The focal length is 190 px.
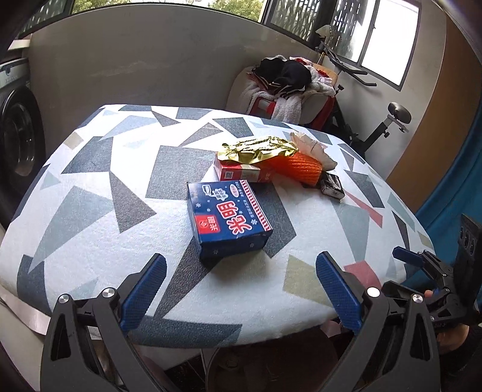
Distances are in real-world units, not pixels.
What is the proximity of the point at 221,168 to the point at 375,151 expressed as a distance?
1.56m

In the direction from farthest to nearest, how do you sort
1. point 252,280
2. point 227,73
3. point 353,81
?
point 353,81 → point 227,73 → point 252,280

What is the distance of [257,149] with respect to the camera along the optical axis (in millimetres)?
293

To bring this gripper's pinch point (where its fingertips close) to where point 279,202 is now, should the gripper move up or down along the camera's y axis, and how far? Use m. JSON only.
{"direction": "up", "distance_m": 0.033}

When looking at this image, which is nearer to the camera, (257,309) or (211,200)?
(257,309)

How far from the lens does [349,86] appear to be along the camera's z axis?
49.29 inches

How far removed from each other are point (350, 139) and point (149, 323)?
1.41 metres

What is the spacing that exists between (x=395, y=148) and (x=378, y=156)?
18.3 cm

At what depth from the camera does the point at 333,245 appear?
247 mm

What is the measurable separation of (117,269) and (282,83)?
1118 millimetres

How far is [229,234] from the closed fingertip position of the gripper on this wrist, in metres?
0.05

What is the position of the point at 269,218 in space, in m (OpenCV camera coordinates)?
(0.042, 0.025, 0.261)

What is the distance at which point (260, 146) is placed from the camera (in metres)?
0.31

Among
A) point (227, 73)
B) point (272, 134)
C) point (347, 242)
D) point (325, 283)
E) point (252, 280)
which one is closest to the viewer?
point (325, 283)

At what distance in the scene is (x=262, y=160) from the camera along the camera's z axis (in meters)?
0.30

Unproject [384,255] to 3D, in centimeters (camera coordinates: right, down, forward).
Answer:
(26.7, 10.0, 25.4)

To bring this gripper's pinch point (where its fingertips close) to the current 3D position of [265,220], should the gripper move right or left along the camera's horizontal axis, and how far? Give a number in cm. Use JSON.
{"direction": "right", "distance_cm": 2.8}

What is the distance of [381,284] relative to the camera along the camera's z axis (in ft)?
0.68

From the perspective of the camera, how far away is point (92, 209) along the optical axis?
195 mm

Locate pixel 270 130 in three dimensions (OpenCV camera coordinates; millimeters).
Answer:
(91, -203, 509)

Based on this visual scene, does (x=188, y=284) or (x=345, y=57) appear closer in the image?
(x=188, y=284)

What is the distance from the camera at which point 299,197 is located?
31.0cm

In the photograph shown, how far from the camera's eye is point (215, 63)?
97.0cm

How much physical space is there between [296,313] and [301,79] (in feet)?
3.55

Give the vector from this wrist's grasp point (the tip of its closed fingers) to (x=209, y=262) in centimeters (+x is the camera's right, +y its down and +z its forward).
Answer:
(-3.3, 3.3, 6.3)

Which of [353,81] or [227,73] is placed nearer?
[227,73]

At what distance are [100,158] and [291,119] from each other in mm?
940
